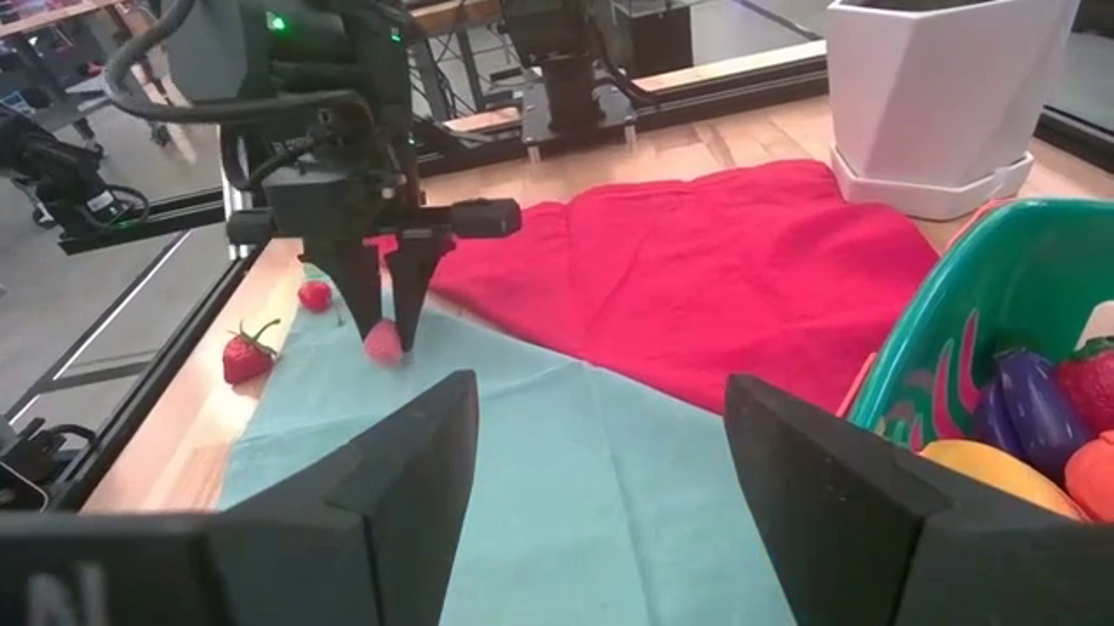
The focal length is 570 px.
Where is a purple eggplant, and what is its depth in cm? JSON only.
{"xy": [1053, 433], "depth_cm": 22.2}
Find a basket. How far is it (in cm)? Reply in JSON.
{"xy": [1015, 287], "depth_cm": 25.3}
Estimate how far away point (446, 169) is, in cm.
64.3
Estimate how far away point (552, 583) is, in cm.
24.2
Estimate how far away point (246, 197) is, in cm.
36.1
